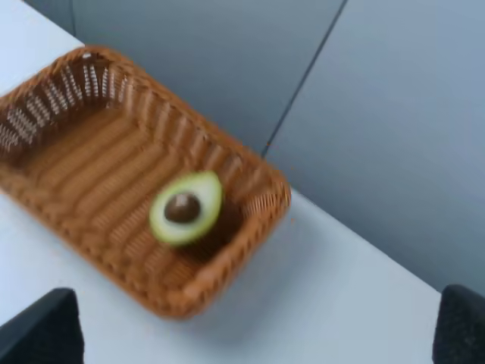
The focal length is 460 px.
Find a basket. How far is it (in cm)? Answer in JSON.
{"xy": [95, 136], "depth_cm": 52.5}
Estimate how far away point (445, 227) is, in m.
0.63
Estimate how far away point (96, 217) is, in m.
0.48
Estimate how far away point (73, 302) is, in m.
0.11
